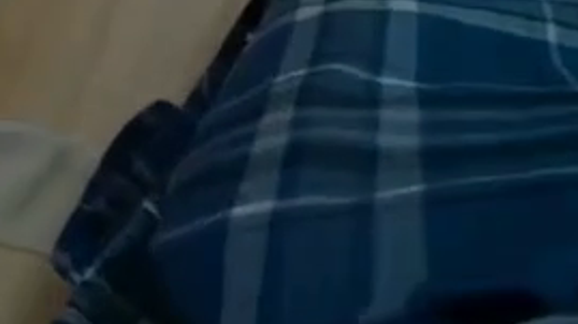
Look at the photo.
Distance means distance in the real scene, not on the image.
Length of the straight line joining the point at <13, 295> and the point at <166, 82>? 8.2 centimetres
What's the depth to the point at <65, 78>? 20.4 centimetres
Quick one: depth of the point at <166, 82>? 21.7 centimetres
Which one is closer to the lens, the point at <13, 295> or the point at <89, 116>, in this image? The point at <13, 295>
